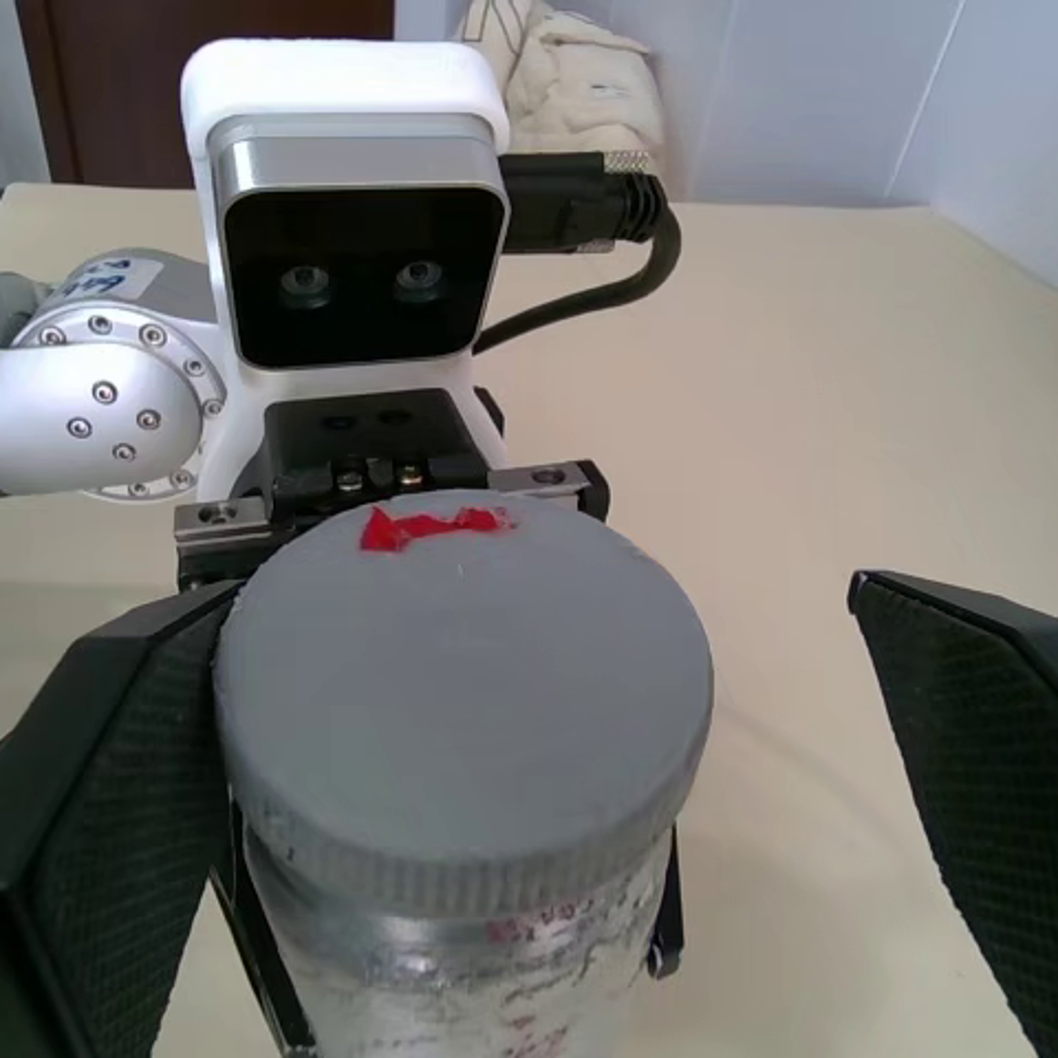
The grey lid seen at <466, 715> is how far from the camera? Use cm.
The depth is 8cm.

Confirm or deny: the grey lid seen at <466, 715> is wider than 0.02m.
yep

